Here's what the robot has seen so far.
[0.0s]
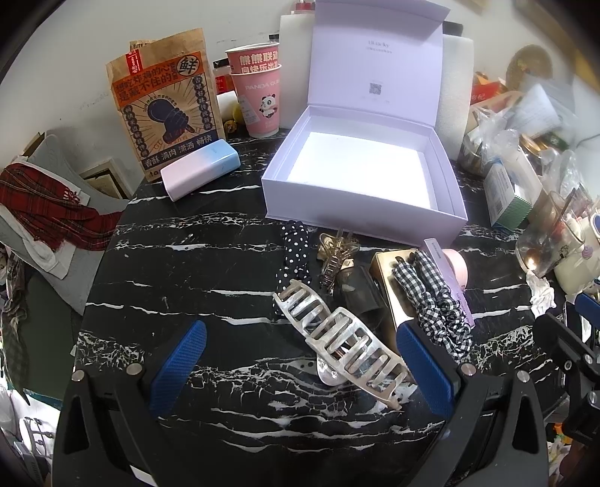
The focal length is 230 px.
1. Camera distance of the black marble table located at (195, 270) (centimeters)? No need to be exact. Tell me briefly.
Estimated at 24 centimetres.
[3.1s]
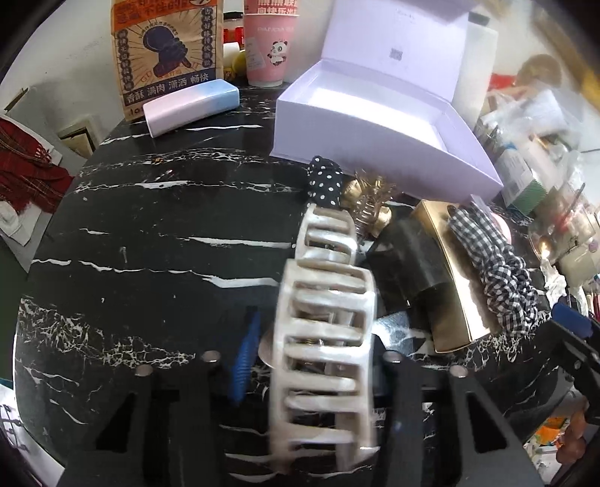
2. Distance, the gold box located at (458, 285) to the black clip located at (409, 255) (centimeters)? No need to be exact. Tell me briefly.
roughly 4 centimetres
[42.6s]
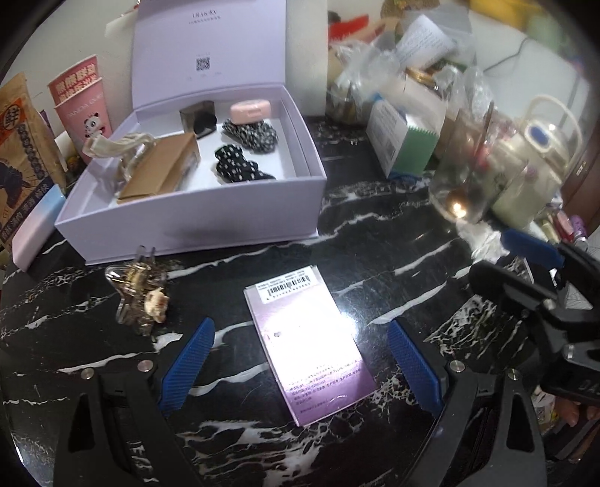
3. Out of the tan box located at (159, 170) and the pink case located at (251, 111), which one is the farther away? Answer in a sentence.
My answer is the pink case.
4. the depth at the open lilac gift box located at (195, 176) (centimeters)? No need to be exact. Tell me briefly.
Maybe 21 centimetres.
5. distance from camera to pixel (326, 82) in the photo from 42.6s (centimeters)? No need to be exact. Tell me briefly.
Looks like 26 centimetres.
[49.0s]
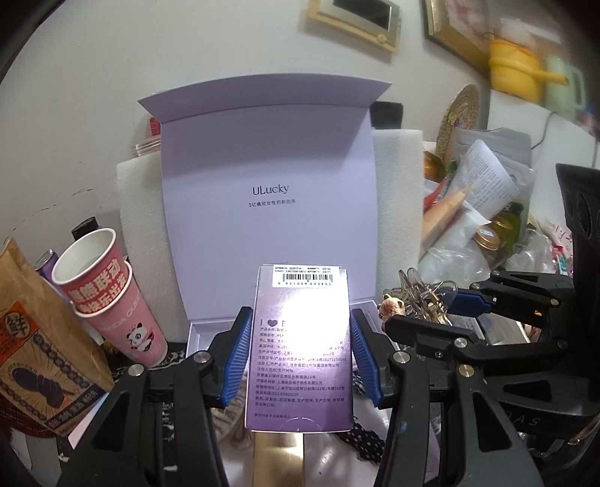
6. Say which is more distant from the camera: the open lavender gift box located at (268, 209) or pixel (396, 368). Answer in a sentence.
The open lavender gift box located at (268, 209) is further away.
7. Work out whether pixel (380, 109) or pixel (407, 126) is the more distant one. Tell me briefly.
Farther: pixel (407, 126)
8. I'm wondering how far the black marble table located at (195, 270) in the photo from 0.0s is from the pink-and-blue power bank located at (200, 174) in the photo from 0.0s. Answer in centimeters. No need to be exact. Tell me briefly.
Roughly 15 centimetres in a straight line.
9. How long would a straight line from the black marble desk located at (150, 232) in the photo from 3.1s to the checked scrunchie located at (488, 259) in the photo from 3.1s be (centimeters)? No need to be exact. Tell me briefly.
Approximately 23 centimetres.
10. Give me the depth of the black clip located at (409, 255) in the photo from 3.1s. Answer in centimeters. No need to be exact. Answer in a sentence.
Its depth is about 11 centimetres.
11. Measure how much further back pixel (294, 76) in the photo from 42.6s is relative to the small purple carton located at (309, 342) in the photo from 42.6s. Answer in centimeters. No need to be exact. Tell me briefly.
13 centimetres.
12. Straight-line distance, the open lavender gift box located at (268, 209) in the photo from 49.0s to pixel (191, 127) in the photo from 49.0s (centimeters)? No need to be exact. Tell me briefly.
~12 centimetres
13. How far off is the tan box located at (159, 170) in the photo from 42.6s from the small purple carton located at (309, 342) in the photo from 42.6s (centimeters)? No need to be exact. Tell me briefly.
Somewhere around 18 centimetres.
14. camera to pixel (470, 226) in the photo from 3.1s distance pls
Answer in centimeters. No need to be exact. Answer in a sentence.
I'd say 11 centimetres.
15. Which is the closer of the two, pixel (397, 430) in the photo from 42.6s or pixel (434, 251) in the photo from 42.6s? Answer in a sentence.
That's pixel (397, 430) in the photo from 42.6s.
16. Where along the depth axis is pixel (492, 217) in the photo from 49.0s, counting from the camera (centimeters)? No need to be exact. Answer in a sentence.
I'd estimate 30 centimetres.
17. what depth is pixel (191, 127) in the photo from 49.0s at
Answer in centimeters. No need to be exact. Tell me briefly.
Depth: 19 centimetres.
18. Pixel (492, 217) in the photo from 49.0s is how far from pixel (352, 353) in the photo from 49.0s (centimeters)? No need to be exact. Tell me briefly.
~39 centimetres
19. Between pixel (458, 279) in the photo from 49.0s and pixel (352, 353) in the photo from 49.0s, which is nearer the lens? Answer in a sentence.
It's pixel (352, 353) in the photo from 49.0s.
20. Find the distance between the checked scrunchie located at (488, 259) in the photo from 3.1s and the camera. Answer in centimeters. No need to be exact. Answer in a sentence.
I'd estimate 10 centimetres.
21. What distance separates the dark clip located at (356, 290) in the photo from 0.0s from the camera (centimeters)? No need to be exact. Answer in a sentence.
The dark clip located at (356, 290) in the photo from 0.0s sits about 17 centimetres away.
